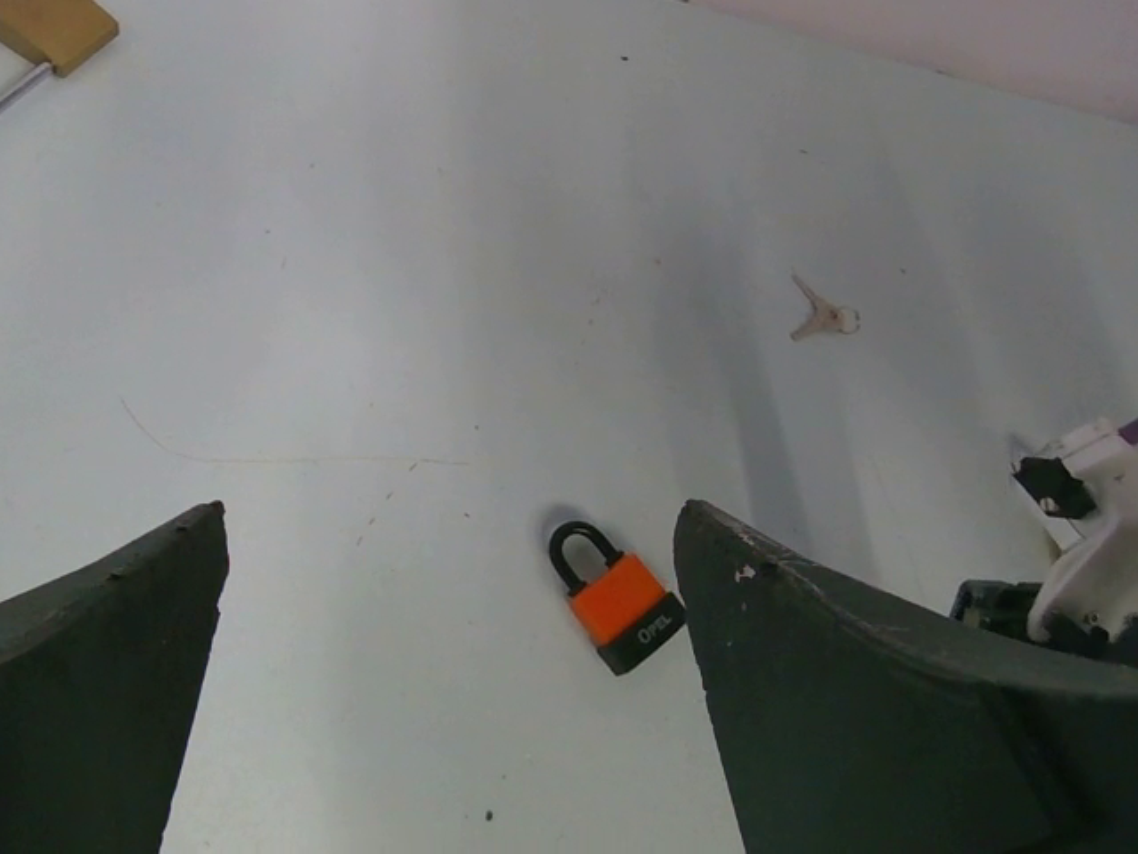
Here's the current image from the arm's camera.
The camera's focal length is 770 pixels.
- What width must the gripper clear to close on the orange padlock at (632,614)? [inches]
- 1.6 in
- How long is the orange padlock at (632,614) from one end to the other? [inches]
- 2.8 in
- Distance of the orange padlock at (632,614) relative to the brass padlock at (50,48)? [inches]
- 16.1 in
